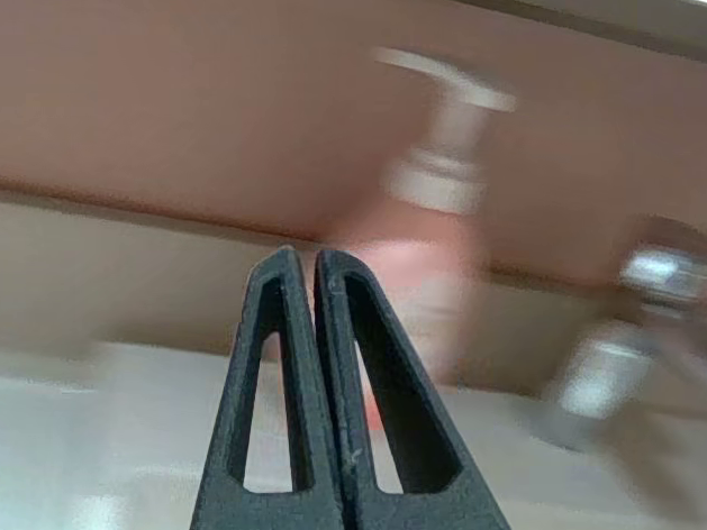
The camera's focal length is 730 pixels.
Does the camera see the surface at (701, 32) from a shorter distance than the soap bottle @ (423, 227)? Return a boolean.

True

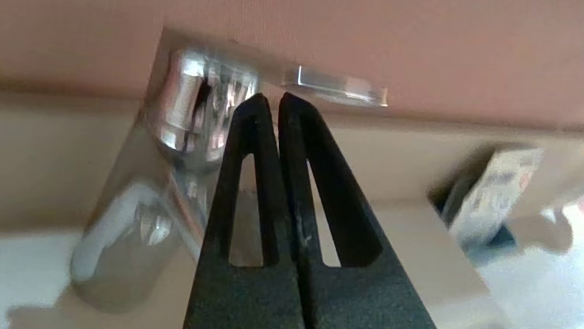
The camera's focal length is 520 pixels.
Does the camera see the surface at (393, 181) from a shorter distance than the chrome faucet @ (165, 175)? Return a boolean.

False

